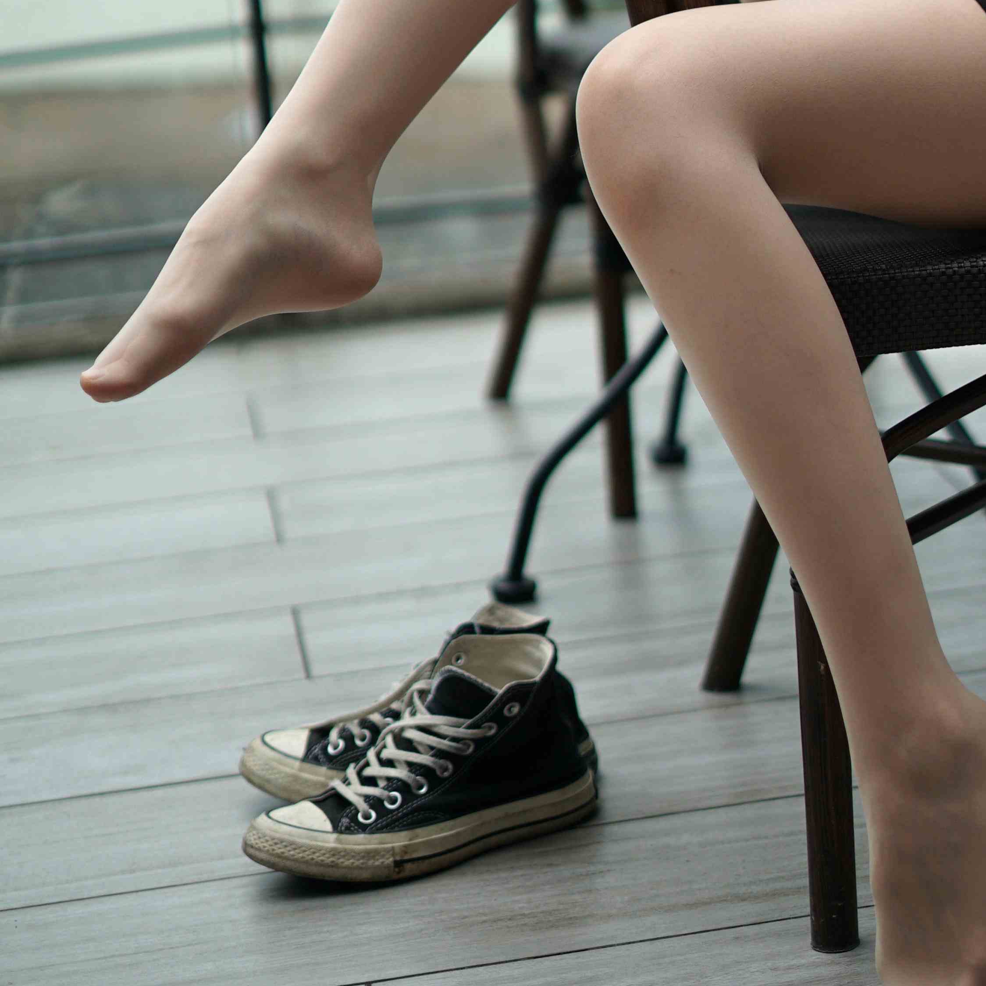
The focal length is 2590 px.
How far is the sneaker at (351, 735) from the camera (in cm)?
194.2
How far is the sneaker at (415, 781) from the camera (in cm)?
184.3
